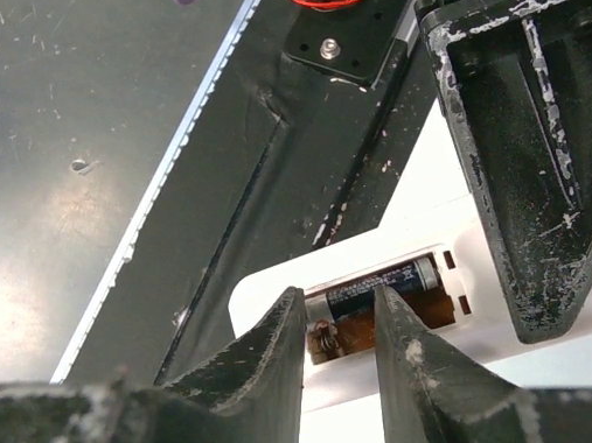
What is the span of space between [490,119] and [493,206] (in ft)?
0.078

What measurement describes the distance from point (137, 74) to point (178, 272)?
6.23 inches

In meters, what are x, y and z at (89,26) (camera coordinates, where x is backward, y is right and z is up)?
(-0.415, -0.161, 0.154)

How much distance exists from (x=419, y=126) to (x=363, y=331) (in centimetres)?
22.5

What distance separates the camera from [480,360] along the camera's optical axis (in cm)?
13.9

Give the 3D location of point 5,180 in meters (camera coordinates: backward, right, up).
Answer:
(-0.395, -0.215, 0.030)

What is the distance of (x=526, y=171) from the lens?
12.4 cm

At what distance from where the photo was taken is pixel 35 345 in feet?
1.173

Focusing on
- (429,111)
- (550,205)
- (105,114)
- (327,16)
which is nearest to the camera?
(550,205)

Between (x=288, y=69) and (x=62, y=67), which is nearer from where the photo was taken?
(x=288, y=69)

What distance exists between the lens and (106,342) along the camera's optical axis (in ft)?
1.135

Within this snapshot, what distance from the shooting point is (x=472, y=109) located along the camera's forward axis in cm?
13.1

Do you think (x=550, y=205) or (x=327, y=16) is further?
(x=327, y=16)

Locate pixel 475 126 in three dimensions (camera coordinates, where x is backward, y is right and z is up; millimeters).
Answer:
(-130, 48, 25)

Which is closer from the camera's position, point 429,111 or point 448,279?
point 448,279

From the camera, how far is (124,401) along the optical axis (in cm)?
3.5

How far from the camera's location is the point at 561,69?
0.124 m

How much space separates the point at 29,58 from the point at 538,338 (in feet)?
1.415

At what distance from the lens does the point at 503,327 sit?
13.5 centimetres

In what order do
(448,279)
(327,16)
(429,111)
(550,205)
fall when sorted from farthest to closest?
(327,16) > (429,111) > (448,279) > (550,205)

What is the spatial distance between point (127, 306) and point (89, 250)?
0.052 meters

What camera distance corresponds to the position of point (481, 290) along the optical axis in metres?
0.139

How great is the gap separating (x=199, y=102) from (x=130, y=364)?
190 mm
